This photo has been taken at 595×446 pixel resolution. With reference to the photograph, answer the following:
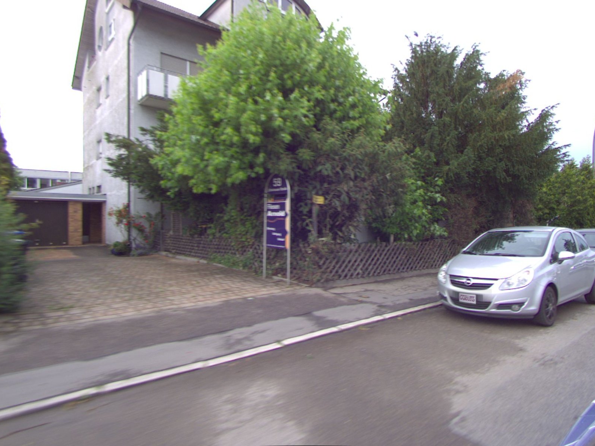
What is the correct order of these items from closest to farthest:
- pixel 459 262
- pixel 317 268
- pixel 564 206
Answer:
pixel 459 262
pixel 317 268
pixel 564 206

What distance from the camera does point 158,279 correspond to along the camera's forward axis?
8.68 metres

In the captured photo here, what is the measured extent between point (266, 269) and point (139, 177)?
6460mm

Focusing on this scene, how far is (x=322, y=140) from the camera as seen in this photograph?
25.1 feet

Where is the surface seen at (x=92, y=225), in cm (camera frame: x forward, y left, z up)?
(2071, 1131, -11)

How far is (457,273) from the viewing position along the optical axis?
19.4 feet

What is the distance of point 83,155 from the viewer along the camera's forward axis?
2361 centimetres

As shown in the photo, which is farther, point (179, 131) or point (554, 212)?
point (554, 212)

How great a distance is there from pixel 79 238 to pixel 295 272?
14531mm

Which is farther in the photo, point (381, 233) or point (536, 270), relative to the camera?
point (381, 233)

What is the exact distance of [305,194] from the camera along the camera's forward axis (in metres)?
8.22

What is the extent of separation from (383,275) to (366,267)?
1.51 ft

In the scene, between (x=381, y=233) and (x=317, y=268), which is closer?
(x=317, y=268)

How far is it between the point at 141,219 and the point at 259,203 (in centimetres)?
813

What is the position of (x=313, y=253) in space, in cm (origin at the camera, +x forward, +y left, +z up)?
(781, -35, -62)

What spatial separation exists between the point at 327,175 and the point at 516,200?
32.2ft

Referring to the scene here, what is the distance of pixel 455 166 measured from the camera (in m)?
10.2

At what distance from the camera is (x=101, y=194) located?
18.6m

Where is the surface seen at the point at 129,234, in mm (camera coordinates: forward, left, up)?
(15330, 6852, -464)

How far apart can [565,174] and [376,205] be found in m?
16.8

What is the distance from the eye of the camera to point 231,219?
10.5m

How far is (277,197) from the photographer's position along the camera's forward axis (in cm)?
838

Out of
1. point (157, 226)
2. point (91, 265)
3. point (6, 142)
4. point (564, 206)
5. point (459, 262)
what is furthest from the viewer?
point (564, 206)
